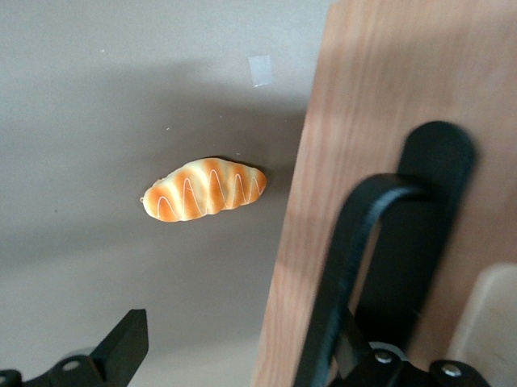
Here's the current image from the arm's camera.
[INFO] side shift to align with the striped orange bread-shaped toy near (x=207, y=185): left: 1.6in
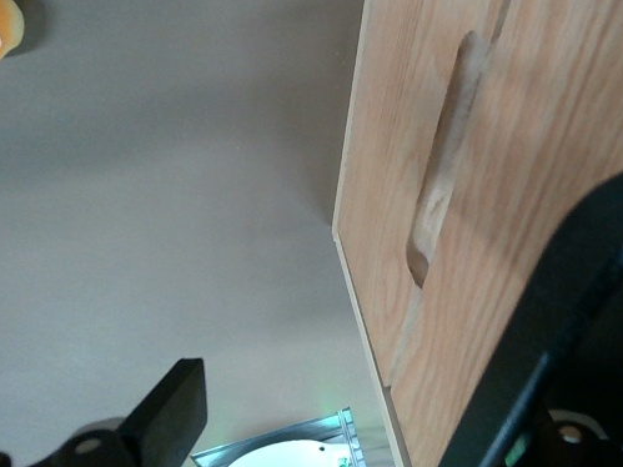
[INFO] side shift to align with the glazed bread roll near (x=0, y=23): left: 7.2in
